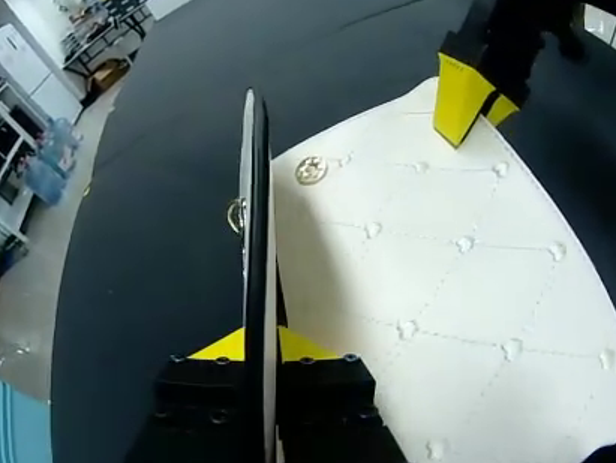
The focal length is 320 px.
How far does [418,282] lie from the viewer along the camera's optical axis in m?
0.120

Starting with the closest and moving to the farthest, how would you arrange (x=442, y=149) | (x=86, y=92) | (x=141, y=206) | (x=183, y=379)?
(x=183, y=379), (x=442, y=149), (x=141, y=206), (x=86, y=92)

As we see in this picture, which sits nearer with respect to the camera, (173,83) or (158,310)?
(158,310)

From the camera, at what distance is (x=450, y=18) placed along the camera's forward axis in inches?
11.75

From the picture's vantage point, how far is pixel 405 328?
114mm

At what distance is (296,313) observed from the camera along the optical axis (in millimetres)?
138

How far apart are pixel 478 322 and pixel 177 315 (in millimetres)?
192

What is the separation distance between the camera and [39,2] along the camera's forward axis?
104.26 inches

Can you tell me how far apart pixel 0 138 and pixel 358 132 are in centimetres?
419.5

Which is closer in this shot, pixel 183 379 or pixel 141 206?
pixel 183 379

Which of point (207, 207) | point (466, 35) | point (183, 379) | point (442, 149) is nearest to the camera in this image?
point (183, 379)

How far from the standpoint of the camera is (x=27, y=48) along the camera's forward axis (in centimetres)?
266.2

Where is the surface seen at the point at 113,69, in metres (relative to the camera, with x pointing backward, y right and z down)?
(-3.712, -2.905, -2.488)

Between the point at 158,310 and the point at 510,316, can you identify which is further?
the point at 158,310

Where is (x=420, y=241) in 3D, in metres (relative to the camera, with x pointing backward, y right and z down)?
(-0.127, 0.047, 0.005)

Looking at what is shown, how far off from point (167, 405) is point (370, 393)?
56 millimetres

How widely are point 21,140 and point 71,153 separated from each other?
2.475 ft

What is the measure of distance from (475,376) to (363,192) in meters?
0.097

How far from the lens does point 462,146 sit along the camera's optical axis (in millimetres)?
138

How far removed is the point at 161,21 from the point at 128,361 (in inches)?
52.00

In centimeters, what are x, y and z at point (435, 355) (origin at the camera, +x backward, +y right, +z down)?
(-10.2, 4.7, 4.4)

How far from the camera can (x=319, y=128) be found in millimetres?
263

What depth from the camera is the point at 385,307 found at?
122 millimetres
